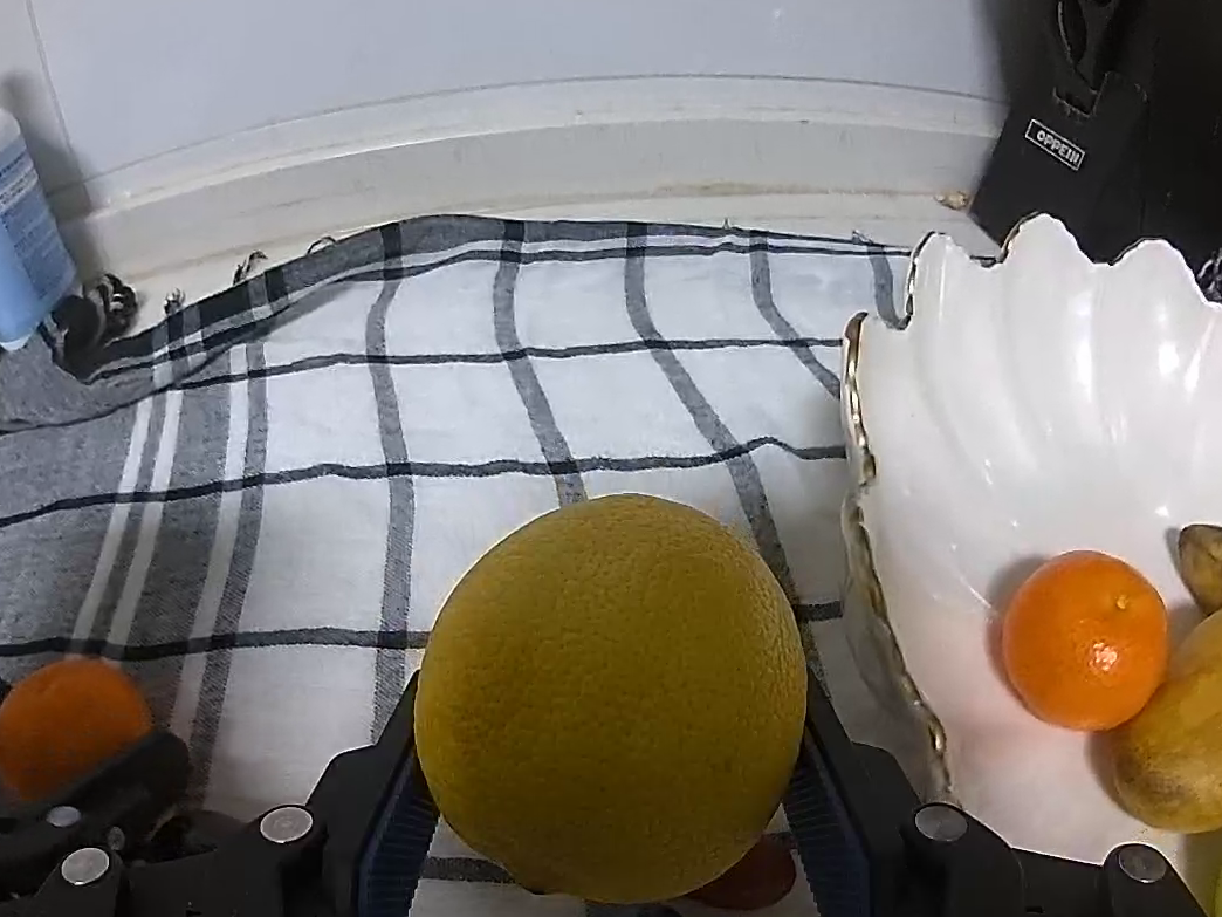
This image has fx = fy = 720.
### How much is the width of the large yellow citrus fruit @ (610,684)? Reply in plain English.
To fit around the large yellow citrus fruit @ (610,684), the fingers should spread 0.050 m.

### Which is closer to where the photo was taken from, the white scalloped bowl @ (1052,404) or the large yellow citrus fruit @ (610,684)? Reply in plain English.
Out of the white scalloped bowl @ (1052,404) and the large yellow citrus fruit @ (610,684), closest to the camera is the large yellow citrus fruit.

